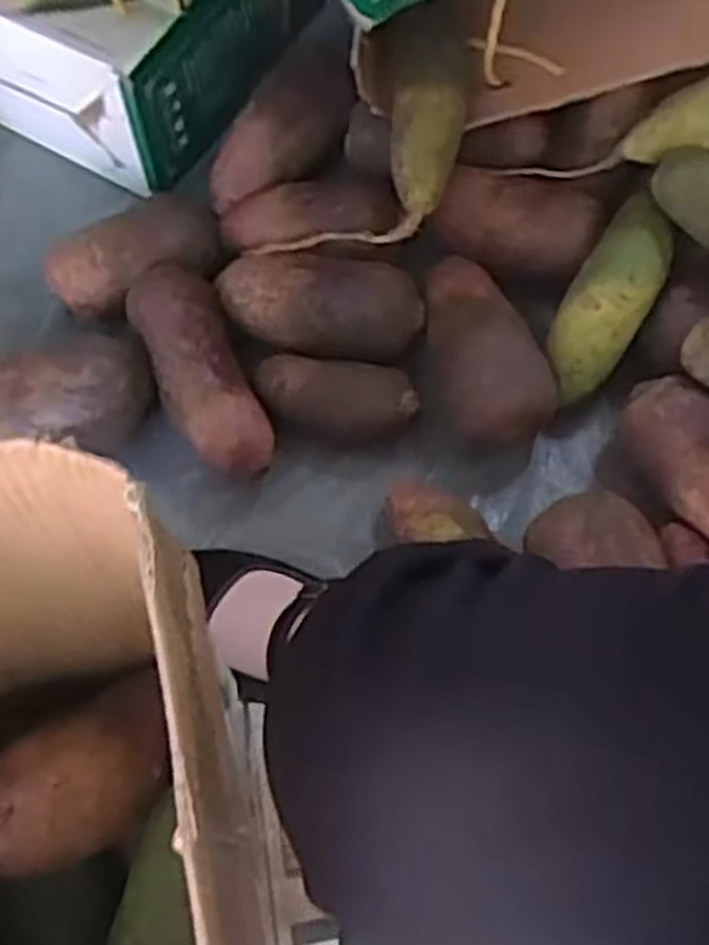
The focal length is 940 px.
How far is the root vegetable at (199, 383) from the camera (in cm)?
69.2
